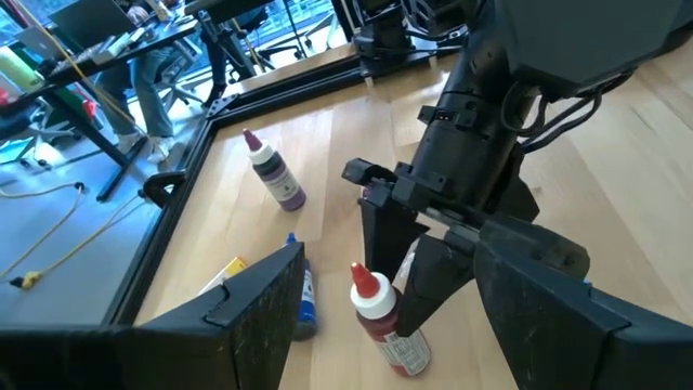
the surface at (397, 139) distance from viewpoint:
48 cm
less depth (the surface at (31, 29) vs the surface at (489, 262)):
The surface at (489, 262)
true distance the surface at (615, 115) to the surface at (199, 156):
61 cm
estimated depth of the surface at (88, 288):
206 cm
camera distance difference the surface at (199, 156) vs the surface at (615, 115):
24 cm
